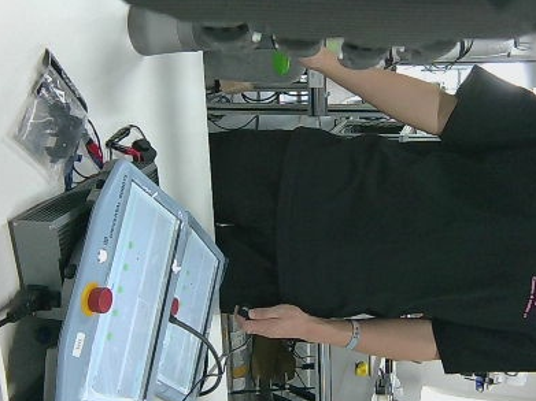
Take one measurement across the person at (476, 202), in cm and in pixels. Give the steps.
True size ≈ 54.1 cm
Edge pixels: (455, 372), (492, 75)
Size in the image = √((492 - 455)² + (372 - 75)²) = 299 px
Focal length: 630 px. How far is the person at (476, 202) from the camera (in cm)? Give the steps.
Distance = focal length × true size / size in the image = 630 × 54.1 / 299 = 114.0 cm
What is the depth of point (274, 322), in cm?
117.2
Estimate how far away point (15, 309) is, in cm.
70.4
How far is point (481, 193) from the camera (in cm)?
107.9
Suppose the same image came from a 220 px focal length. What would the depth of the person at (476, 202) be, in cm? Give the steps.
Distance = focal length × true size / size in the image = 220 × 54.1 / 299 = 39.8 cm
